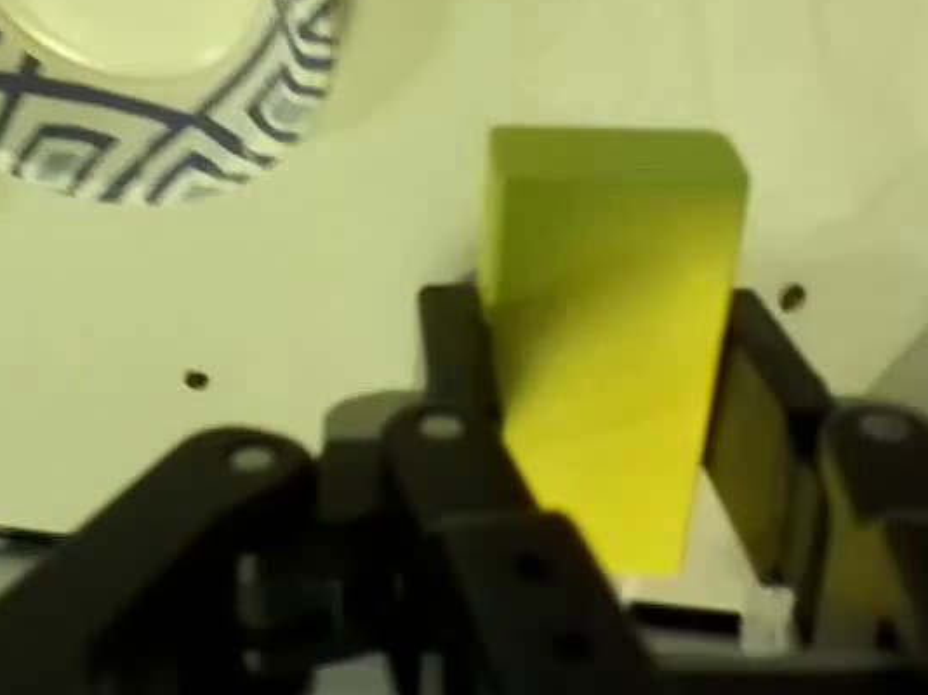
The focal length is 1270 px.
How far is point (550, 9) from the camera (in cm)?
39.1
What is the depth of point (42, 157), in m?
0.421
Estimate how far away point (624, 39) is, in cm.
39.5
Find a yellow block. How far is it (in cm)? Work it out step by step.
Pixel: (621, 292)
Edges: (493, 342), (718, 357)
Size in pixels = √((718 − 493)² + (357 − 342)²) = 225 px
True size ≈ 2.8 cm
Depth = focal length × true size / size in pixels = 1270 × 2.8 / 225 = 15.8 cm
